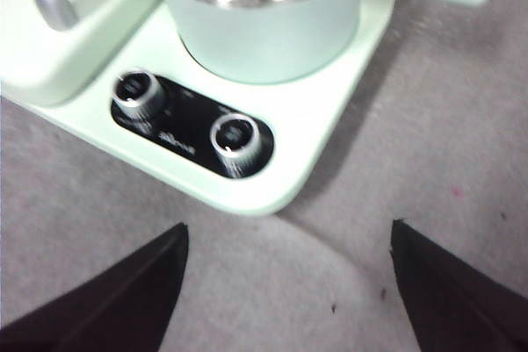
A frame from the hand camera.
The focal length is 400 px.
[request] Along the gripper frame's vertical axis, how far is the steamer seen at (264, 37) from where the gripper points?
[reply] up: 4.1 cm
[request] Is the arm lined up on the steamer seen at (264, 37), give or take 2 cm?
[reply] no
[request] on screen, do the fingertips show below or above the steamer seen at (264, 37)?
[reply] below
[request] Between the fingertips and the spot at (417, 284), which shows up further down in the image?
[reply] the spot at (417, 284)
